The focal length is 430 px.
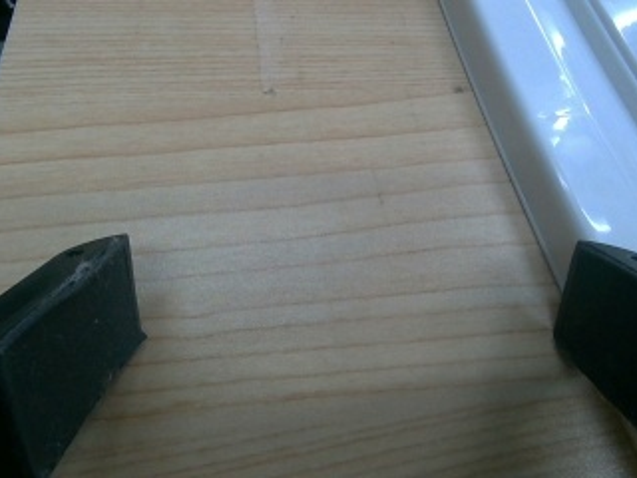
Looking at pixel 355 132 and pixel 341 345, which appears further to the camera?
pixel 355 132

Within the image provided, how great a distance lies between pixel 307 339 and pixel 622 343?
6.0 cm

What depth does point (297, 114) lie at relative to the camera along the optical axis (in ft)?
0.411

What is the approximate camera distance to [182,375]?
0.094 meters

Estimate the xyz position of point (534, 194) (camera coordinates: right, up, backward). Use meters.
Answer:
(0.057, 0.012, -0.115)

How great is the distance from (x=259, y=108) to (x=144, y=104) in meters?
0.034

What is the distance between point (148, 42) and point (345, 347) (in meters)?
0.112

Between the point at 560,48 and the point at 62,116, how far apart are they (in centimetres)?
15.1

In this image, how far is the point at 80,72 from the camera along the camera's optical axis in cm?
12.9

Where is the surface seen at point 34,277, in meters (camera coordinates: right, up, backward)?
(-0.046, -0.006, -0.068)

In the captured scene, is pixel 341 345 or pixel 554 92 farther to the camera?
pixel 554 92

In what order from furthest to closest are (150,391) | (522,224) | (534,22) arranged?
(534,22) → (522,224) → (150,391)

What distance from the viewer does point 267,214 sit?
111mm

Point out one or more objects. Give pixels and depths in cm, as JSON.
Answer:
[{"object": "white lid", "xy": [582, 128], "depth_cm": 12.1}]

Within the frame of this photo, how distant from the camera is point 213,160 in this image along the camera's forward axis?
11.8 centimetres

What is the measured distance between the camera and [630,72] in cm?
13.4

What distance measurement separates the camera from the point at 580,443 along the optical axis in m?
0.091

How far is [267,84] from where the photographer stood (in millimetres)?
130
